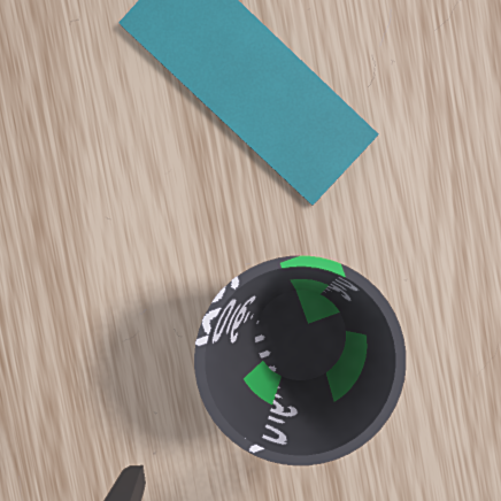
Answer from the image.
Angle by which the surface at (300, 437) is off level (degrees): 79 degrees
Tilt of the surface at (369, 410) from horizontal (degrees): 81 degrees
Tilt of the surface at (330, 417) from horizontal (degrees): 78 degrees
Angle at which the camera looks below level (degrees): 85 degrees
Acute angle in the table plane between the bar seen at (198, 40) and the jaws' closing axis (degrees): 43 degrees
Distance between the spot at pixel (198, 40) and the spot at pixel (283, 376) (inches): 3.8 inches
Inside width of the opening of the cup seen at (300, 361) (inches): 1.7 inches
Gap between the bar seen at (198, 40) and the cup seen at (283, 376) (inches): 0.8 inches
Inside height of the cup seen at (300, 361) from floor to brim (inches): 1.5 inches
